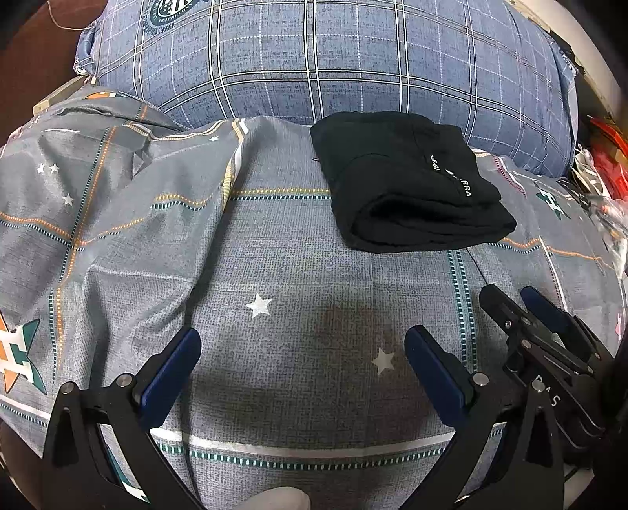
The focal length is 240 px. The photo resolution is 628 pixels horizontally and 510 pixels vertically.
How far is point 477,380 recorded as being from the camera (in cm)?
6.0

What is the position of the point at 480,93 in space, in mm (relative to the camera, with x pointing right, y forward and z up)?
(348, 295, 323)

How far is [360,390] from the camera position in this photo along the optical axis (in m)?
0.125

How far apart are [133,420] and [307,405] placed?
9.9cm

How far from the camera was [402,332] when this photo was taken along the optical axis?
5.70 inches

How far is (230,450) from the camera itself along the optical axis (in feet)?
0.338

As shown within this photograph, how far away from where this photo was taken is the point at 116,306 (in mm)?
135

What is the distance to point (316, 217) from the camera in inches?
7.89

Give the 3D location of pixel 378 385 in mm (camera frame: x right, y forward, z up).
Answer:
(45, 126, -77)

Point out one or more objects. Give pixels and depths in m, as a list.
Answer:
- large blue plaid pillow (322,59): 0.292 m
- grey patterned bedsheet (274,274): 0.168 m

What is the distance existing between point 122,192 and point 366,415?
0.359 meters

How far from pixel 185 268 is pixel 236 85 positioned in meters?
0.332

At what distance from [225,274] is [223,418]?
0.324ft

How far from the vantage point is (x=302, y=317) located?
15.1 centimetres

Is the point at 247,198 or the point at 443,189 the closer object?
the point at 443,189

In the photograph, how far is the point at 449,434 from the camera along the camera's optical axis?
104 millimetres

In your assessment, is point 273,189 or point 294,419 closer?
point 294,419
